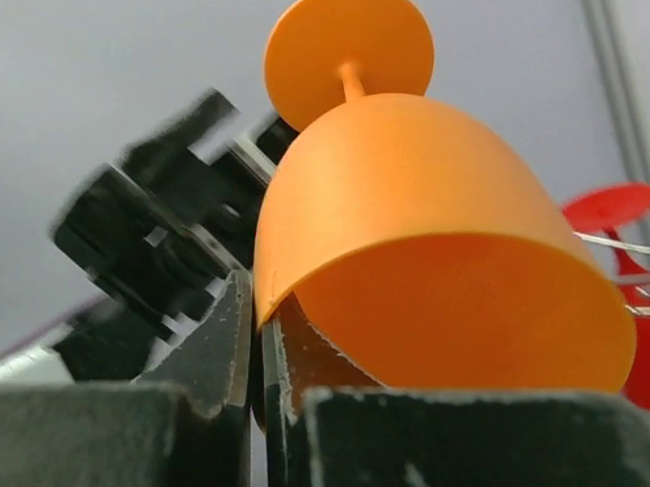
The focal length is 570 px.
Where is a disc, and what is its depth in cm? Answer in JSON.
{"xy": [355, 25], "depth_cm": 22.3}
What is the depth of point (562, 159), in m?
0.827
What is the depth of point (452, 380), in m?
0.152
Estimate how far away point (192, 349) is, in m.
0.092
